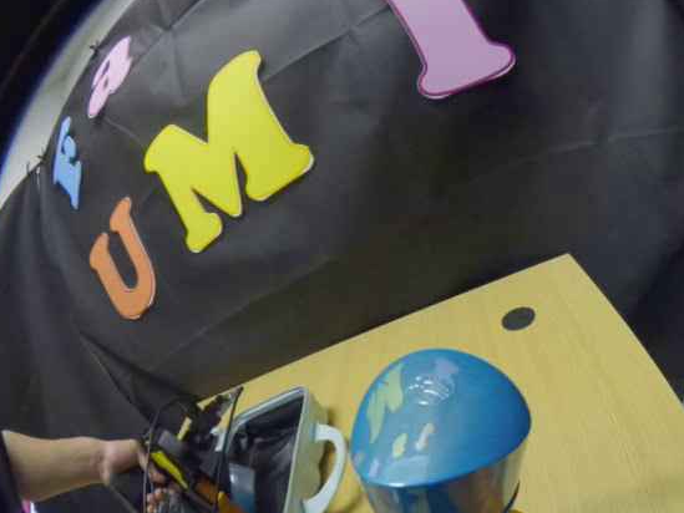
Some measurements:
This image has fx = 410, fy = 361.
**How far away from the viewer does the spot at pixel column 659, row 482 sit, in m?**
roughly 0.239 meters

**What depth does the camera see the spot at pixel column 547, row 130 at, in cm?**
roughly 61.6 centimeters

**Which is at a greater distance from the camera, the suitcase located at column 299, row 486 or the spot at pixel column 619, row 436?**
the suitcase located at column 299, row 486

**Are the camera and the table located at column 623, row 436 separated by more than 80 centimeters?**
no

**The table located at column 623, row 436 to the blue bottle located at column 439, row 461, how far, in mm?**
roughly 410 millimeters

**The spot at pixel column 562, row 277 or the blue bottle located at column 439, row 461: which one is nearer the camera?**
the blue bottle located at column 439, row 461

